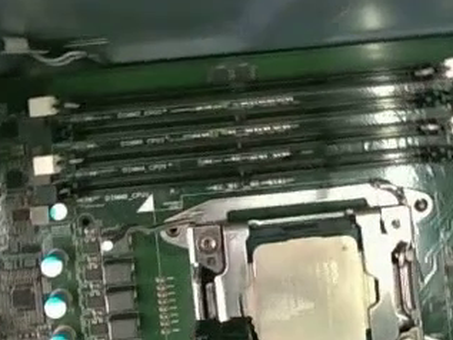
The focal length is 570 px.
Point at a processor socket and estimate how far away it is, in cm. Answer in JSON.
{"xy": [315, 263], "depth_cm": 20.5}
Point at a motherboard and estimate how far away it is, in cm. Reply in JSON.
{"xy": [49, 203], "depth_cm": 20.4}
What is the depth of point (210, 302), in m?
0.207
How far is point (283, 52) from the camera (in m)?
0.211
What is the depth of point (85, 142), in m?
0.210
